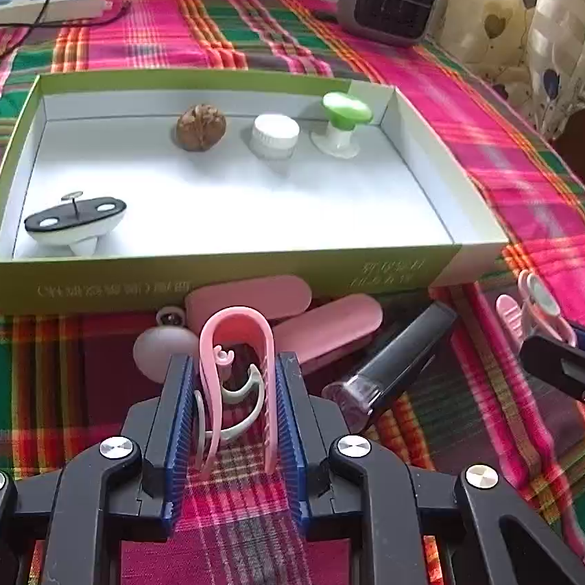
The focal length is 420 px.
If the camera pans right, does the green tray at (204, 276) leave the frame later or earlier than whatever is at the centre right now?
A) later B) earlier

B)

Which way, right or left, is the wrong direction to pan the camera to centre the walnut?
A) left B) right

B)

Assuming the walnut and the pink clip were identical in real size, which would cover more pixels, the pink clip or the walnut?
A) the walnut B) the pink clip

B)

